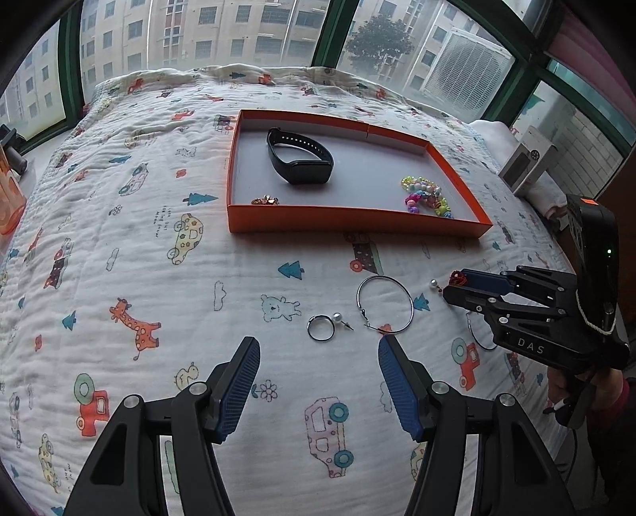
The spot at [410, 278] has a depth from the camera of 20.6 cm.
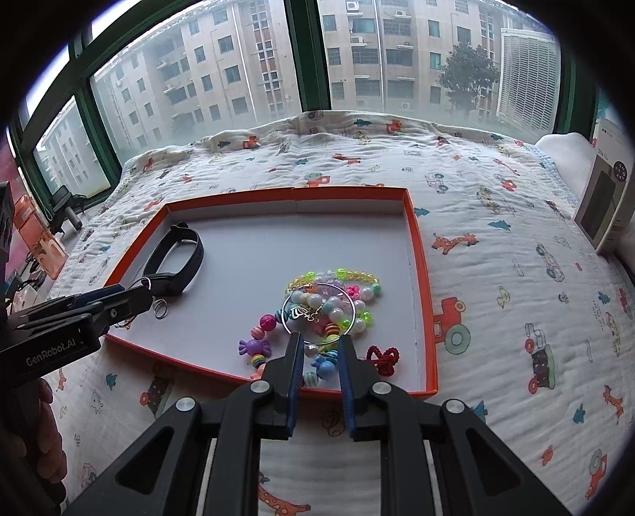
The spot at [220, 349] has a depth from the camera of 16.3 cm.
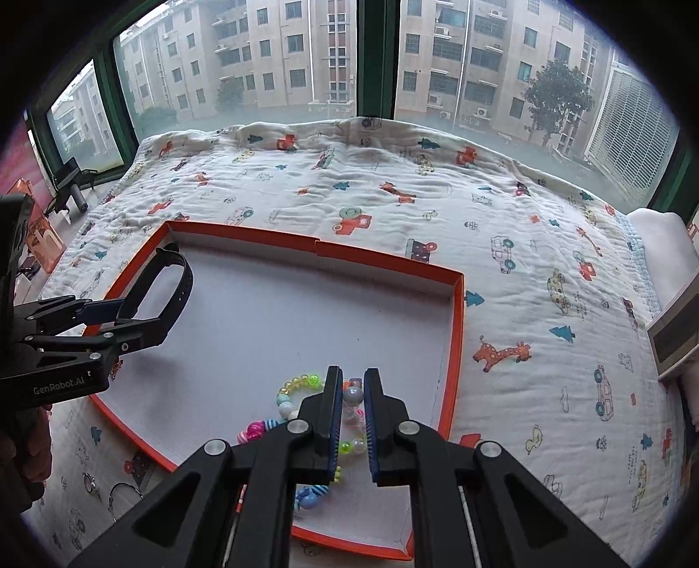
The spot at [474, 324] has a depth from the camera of 19.6 cm.
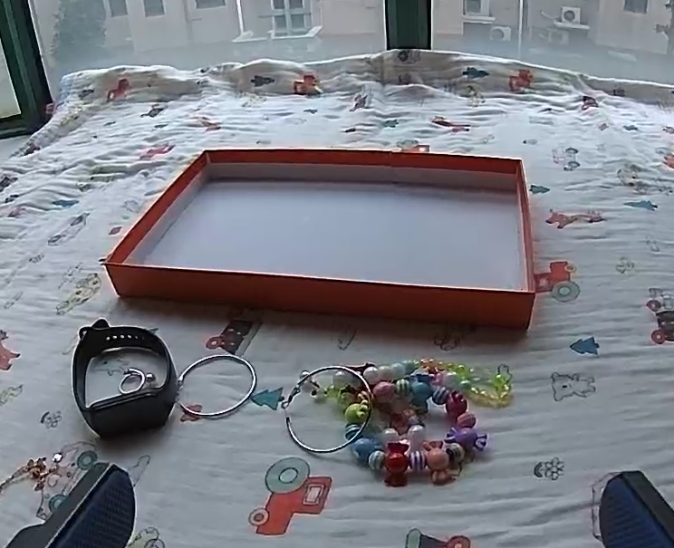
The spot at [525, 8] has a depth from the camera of 64.1 cm.
